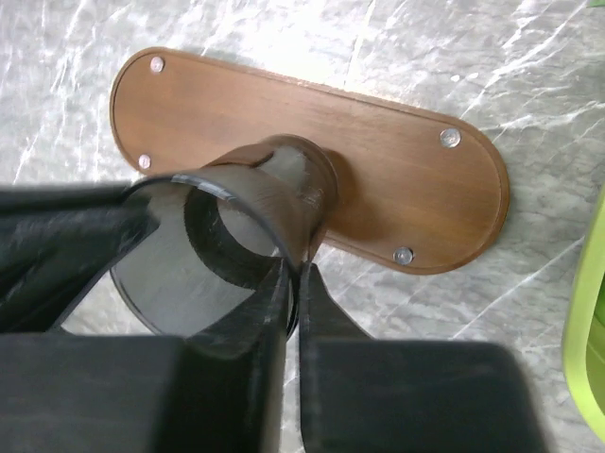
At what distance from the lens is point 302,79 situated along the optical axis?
248 millimetres

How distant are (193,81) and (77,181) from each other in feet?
0.617

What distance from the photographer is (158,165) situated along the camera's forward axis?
30.0 cm

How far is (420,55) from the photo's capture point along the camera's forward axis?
9.53 inches

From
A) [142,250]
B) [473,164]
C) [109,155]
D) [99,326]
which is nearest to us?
[142,250]

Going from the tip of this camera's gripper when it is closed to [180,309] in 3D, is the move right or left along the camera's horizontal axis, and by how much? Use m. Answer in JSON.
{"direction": "left", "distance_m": 0.054}

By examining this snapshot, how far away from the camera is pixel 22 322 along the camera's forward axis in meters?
0.129

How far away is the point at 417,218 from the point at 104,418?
22.2 centimetres

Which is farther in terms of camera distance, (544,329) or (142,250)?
(544,329)

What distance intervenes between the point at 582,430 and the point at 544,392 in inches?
1.28

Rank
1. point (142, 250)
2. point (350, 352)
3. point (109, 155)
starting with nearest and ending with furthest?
point (350, 352)
point (142, 250)
point (109, 155)

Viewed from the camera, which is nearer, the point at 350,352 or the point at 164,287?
the point at 350,352

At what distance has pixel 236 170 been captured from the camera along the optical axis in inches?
5.97

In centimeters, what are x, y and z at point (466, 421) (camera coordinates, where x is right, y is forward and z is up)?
(1.2, 2.9, -1.6)

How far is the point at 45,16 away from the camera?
353 millimetres

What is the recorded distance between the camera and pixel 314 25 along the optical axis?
10.37 inches

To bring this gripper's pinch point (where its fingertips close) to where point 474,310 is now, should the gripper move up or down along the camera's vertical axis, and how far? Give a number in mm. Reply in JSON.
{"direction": "down", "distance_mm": 41}

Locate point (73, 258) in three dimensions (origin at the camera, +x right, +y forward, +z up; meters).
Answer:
(-0.083, 0.129, -0.012)

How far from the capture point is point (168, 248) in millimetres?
171

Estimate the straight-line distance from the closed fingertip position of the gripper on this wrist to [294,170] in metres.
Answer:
0.062

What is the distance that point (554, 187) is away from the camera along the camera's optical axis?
227 mm

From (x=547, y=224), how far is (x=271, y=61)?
0.221m

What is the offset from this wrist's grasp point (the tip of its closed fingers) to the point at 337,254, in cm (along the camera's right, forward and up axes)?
(2.6, 13.6, -0.4)

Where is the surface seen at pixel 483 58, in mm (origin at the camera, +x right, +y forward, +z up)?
(108, 229, 104)

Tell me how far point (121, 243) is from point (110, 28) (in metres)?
0.282

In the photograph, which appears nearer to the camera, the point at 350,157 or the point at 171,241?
the point at 171,241

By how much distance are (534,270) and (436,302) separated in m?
0.066
